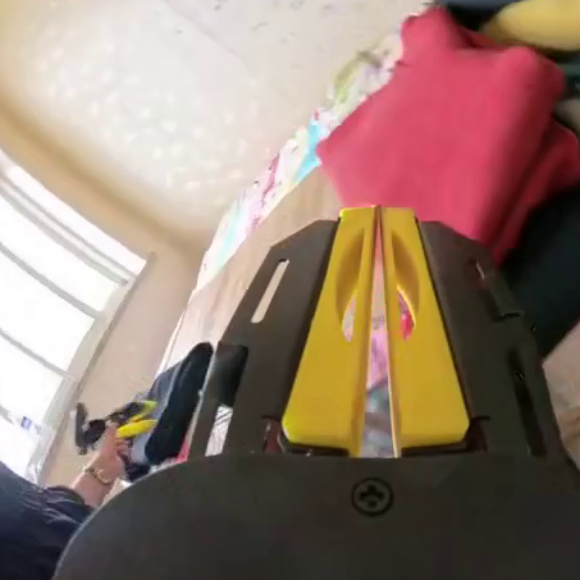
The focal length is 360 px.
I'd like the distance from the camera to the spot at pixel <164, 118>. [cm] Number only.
192.2
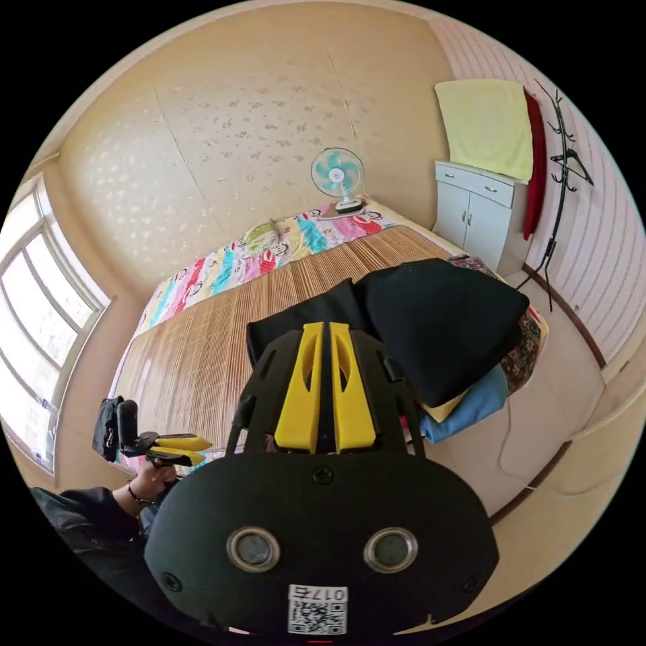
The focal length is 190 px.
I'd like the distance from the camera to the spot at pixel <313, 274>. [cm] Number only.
83.8
